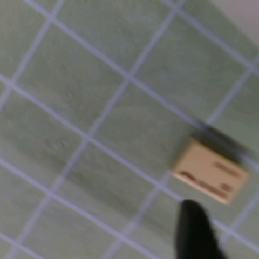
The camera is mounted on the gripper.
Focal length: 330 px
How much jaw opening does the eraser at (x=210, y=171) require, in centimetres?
2.3cm
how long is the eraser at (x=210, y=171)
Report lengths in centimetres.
3.9cm
